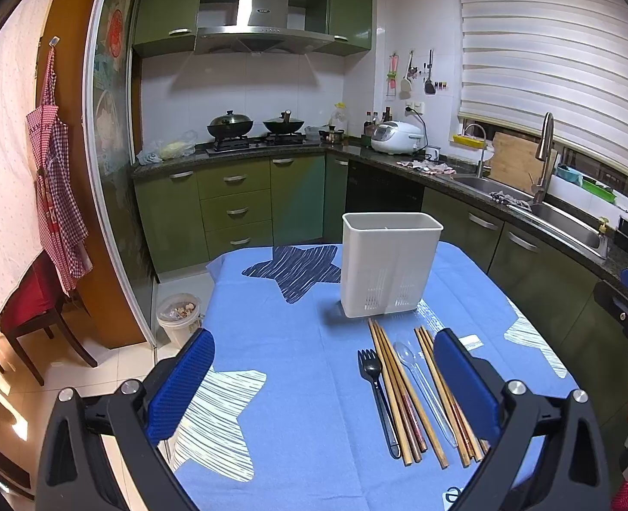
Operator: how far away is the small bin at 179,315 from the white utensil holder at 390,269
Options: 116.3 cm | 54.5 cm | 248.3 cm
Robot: 116.3 cm
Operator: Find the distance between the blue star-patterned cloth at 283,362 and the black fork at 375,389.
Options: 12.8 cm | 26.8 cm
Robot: 12.8 cm
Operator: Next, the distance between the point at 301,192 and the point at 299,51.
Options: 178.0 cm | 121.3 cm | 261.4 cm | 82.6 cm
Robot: 121.3 cm
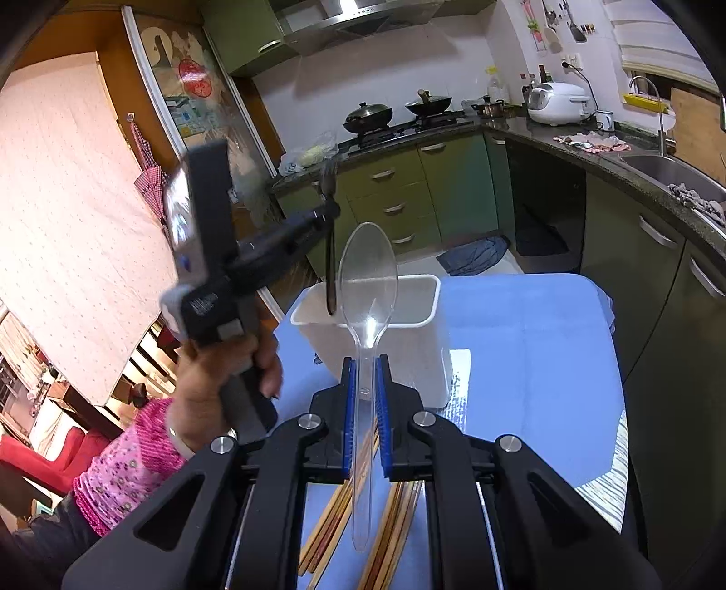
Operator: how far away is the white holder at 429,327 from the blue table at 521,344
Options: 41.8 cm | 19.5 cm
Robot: 19.5 cm
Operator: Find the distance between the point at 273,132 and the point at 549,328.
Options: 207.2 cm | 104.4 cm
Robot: 207.2 cm
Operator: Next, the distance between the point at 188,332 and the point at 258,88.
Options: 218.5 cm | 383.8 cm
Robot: 218.5 cm
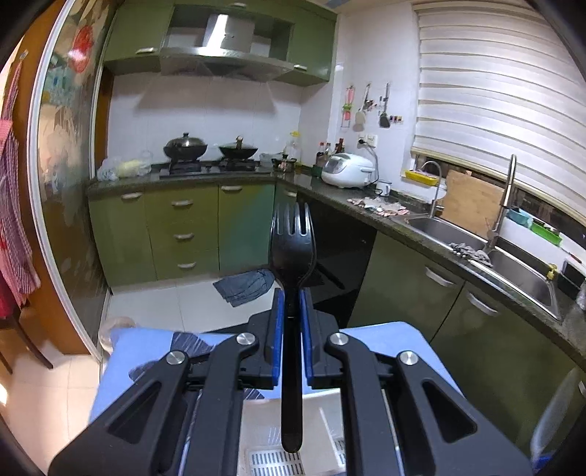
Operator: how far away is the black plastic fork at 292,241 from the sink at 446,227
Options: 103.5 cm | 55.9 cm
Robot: 103.5 cm
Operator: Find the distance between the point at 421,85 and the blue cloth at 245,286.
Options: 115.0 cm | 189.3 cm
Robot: 189.3 cm
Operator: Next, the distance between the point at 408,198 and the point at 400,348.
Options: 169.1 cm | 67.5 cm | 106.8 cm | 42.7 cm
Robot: 106.8 cm
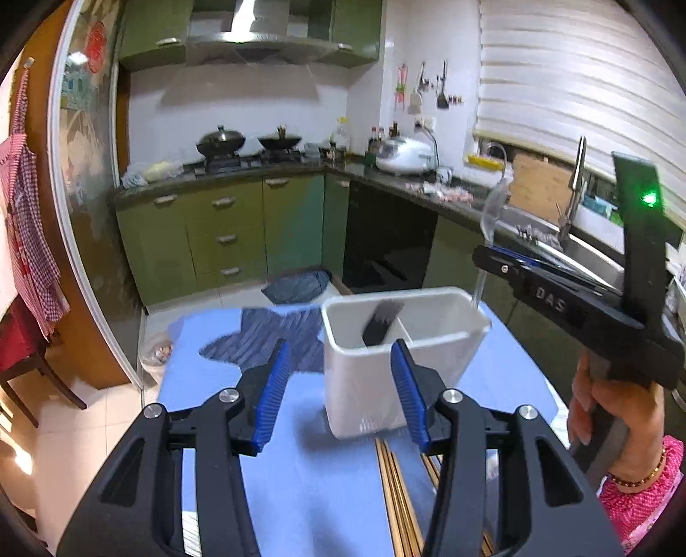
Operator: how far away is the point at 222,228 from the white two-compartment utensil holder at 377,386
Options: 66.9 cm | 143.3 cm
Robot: 143.3 cm
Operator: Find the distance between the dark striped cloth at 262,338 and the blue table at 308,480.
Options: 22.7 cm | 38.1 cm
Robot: 22.7 cm
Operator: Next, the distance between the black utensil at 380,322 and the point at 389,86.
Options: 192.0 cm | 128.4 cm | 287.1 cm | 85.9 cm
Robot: 192.0 cm
